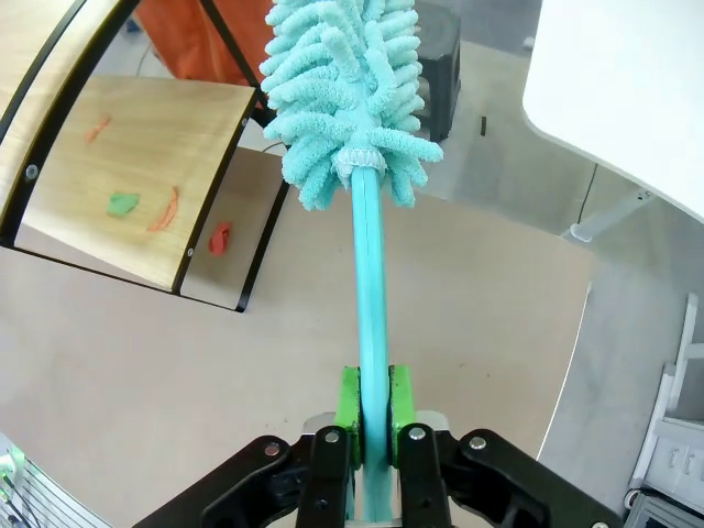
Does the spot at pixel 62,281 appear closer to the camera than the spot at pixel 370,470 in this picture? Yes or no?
no
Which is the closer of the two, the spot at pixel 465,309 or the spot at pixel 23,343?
Going with the spot at pixel 465,309.
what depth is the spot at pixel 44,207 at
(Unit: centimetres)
That's 40.2 centimeters.
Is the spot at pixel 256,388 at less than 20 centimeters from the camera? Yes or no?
no
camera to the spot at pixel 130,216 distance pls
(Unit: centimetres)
Roughly 36.0 centimeters.
